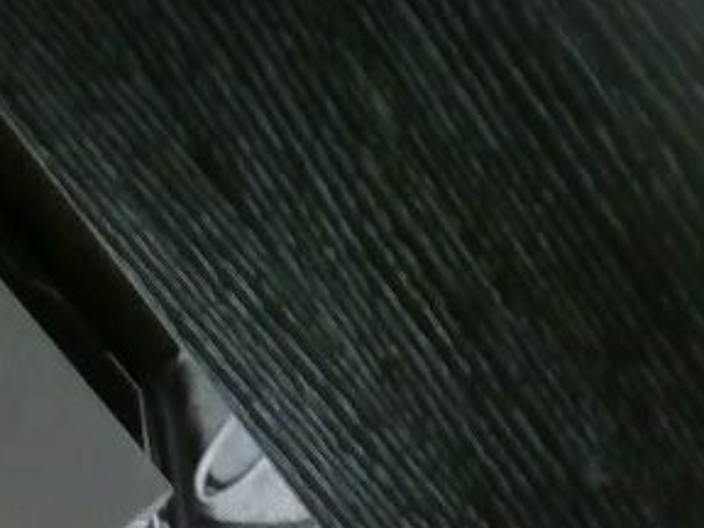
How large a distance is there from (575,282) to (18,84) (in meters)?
0.152

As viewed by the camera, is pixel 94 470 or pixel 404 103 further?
pixel 94 470

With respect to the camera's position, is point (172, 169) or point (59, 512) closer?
point (172, 169)

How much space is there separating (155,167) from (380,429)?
0.089 metres

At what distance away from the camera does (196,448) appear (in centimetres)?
115.5

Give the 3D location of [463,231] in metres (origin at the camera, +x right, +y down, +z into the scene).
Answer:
(0.029, -0.009, 0.383)

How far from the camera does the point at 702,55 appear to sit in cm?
38.4

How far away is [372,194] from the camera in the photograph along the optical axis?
1.250ft

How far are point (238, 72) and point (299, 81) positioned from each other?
16mm

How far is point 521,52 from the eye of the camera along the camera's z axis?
14.99 inches

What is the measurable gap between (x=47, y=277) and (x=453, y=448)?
2.594 ft

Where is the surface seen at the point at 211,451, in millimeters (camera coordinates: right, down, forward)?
(-109, 145, 1153)

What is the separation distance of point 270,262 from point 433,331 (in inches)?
1.82

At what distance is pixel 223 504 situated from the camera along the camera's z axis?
3.897 feet

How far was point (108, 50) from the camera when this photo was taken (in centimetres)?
37.4

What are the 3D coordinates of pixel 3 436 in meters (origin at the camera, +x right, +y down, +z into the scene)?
(-0.206, 0.102, 0.886)

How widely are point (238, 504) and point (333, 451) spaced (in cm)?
81.9

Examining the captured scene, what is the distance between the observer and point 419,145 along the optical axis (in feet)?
1.249

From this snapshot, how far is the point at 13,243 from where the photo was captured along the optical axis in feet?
3.677

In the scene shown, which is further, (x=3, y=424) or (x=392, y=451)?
(x=3, y=424)

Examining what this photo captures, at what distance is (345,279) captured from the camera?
15.05 inches
